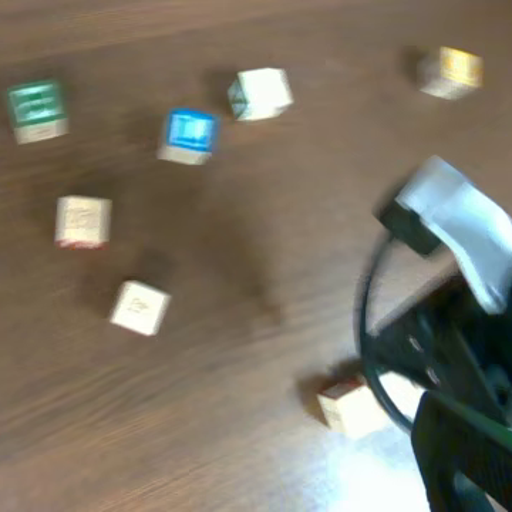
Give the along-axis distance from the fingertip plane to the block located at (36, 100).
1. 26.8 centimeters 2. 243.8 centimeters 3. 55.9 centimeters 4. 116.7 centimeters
1
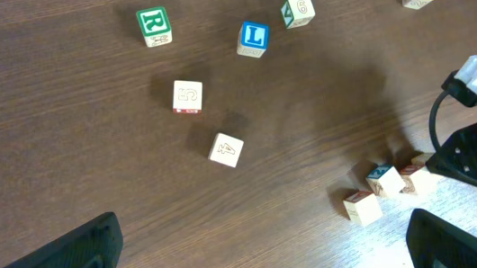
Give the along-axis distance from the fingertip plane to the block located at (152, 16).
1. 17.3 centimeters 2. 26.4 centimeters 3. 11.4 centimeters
2
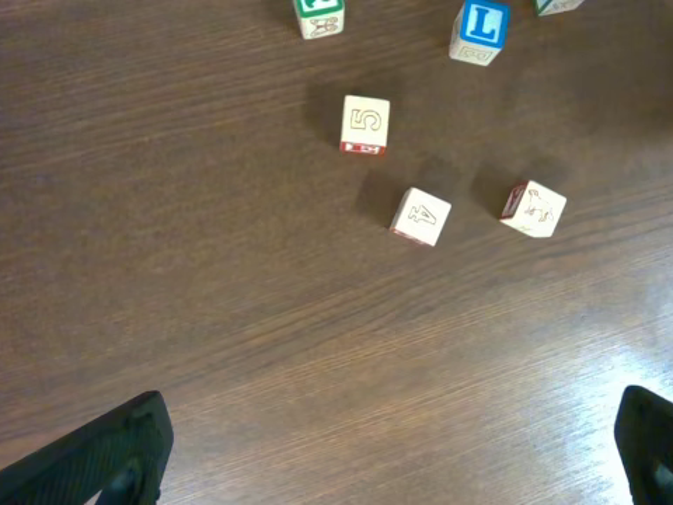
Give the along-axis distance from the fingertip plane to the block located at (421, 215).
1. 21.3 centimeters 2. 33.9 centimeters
1
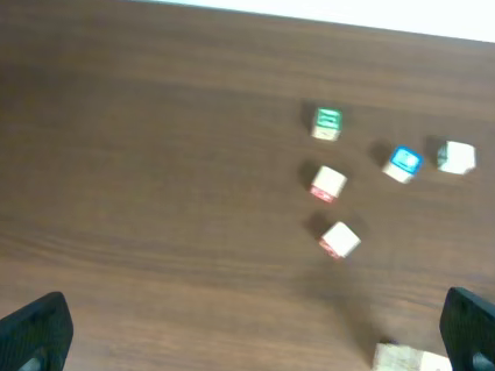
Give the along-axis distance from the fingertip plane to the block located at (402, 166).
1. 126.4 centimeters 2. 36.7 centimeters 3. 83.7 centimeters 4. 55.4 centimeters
2
